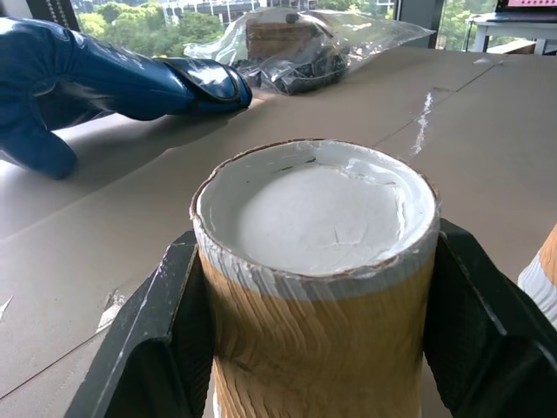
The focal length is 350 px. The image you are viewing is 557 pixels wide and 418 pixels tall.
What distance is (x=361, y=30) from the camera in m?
0.589

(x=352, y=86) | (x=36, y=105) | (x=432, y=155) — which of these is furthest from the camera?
(x=352, y=86)

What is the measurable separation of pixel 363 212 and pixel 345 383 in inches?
1.37

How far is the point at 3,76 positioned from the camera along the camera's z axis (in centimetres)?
20.6

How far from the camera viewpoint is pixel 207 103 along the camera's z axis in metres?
0.361

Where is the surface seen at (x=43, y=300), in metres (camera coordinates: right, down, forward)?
(-0.117, 0.045, 0.169)

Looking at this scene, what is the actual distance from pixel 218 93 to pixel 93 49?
13.8cm

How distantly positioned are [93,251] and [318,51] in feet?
1.304

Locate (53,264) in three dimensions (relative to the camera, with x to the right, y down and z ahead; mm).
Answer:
(-128, 31, 193)

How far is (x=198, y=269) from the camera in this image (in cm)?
7.5

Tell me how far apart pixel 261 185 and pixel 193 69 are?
1.020ft

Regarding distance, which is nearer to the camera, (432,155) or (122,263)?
(122,263)

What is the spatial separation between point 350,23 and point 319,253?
0.625m

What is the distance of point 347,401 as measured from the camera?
0.068 meters

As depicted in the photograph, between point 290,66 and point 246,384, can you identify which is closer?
point 246,384

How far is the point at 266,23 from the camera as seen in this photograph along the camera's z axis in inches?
19.57

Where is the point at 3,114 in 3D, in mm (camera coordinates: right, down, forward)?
(-174, -61, 214)

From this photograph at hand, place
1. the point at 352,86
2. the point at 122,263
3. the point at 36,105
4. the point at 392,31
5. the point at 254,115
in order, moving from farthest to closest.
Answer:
the point at 392,31 > the point at 352,86 > the point at 254,115 > the point at 36,105 > the point at 122,263

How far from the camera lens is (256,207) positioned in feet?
0.260

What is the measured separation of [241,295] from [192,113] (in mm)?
335

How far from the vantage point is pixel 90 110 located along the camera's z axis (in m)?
0.289

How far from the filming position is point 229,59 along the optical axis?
20.10 inches
